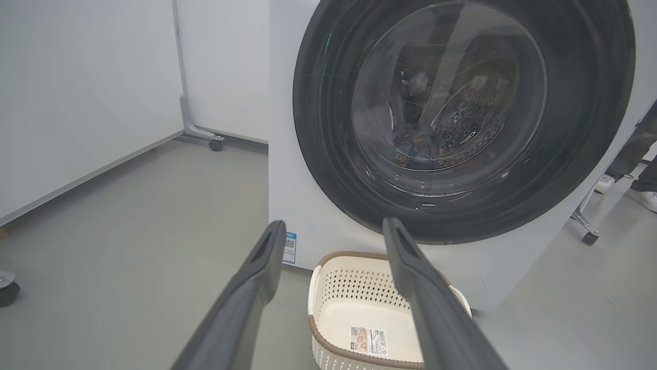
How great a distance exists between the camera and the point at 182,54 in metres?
0.979

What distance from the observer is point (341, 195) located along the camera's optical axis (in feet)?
1.564

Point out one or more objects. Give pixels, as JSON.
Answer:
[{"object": "clothes", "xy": [410, 147]}]

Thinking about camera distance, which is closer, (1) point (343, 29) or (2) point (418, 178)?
(1) point (343, 29)

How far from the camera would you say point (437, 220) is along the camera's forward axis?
0.470 metres

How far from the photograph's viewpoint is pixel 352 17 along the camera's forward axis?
1.103ft

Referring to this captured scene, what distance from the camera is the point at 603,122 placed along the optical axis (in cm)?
31.4

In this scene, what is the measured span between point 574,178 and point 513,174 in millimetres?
79

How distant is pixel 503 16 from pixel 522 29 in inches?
1.31

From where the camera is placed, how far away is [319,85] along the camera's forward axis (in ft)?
1.268

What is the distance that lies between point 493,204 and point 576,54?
9.34 inches

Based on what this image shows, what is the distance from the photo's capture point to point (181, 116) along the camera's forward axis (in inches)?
42.84

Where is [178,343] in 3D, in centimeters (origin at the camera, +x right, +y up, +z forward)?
(-27.0, -26.2, 43.4)

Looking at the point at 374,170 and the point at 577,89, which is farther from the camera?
the point at 374,170

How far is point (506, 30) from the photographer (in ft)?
1.114

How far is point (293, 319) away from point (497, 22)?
0.622m

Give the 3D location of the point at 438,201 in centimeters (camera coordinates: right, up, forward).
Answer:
(20.1, -1.1, 46.4)
